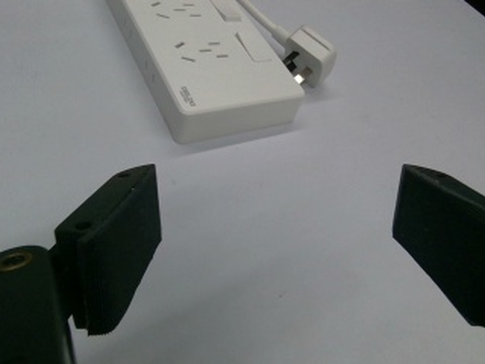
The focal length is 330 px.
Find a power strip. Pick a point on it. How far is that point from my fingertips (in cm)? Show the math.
Where the fingertips would meet: pixel (285, 188), depth ≈ 11.2 cm
Power strip: pixel (214, 62), depth ≈ 20.4 cm
Forward = object depth - fingertip depth = 20.4 - 11.2 = 9.2 cm
Right of the fingertips ≈ -3.6 cm
Down from the fingertips ≈ -7.6 cm
Total distance = √(forward² + right² + down²) = √(9.2² + (-3.6)² + (-7.6)²) = 12.5 cm
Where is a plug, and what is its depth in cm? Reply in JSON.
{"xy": [309, 58], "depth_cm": 23.7}
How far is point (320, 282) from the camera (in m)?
0.169
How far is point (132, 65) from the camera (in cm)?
21.6
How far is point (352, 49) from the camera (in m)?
0.316
